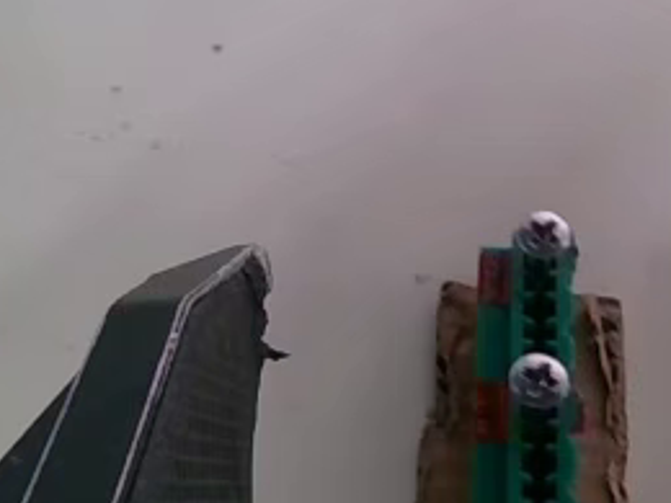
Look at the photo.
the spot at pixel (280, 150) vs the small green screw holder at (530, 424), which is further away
That's the spot at pixel (280, 150).

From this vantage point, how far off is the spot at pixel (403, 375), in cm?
I'd estimate 11.8 cm.

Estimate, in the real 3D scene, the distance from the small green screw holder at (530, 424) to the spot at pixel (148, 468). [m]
Around 0.049 m.

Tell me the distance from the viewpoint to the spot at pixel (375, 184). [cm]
13.1 cm.

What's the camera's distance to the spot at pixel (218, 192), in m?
Around 0.132 m.

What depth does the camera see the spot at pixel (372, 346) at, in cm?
Close to 12.0 cm.

